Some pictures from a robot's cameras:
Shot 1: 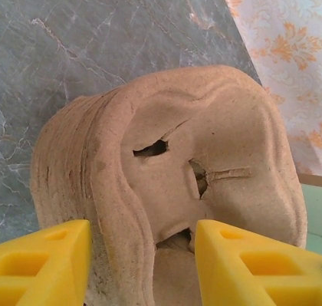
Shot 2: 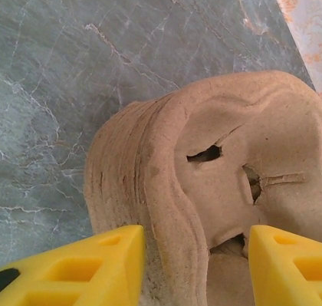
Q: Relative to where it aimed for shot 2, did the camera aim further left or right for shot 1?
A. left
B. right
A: B.
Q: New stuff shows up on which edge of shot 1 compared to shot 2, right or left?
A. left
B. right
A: B.
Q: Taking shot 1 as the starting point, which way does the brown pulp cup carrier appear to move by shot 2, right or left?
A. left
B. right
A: B.
